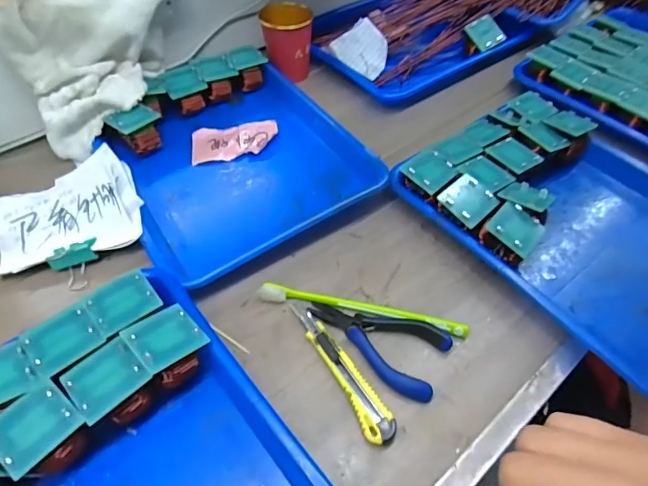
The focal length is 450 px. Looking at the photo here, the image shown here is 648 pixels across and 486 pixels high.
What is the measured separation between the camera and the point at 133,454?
0.34 meters

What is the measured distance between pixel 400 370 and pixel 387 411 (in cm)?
4.0

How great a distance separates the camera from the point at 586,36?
2.153 ft

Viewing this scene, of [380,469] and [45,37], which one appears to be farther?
[45,37]

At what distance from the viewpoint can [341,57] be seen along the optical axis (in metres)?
0.64

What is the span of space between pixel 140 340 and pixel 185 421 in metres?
0.07

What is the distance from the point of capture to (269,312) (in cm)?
41.0

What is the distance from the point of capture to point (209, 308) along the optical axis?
41.4 centimetres

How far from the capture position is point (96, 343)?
1.141 ft

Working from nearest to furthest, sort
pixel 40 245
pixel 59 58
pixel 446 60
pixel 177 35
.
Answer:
1. pixel 40 245
2. pixel 59 58
3. pixel 177 35
4. pixel 446 60

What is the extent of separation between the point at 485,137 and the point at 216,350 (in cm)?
36.0

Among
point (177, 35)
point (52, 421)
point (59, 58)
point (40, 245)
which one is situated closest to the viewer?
point (52, 421)

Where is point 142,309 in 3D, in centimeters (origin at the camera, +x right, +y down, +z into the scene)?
(-14.1, 5.2, 36.1)

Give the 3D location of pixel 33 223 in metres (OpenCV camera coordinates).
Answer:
(-0.289, -0.020, 0.470)

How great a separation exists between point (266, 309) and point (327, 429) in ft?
0.40

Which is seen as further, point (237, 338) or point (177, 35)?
point (177, 35)

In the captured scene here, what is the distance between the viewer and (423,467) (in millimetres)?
321

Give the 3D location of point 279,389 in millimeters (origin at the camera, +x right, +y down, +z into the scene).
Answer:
(-35, 118, 366)

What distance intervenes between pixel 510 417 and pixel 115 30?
55.5 centimetres

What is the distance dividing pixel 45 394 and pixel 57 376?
0.01 m

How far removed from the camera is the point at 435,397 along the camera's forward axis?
0.35 meters

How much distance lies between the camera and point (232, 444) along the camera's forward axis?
340 millimetres

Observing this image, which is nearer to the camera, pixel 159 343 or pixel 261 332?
pixel 159 343
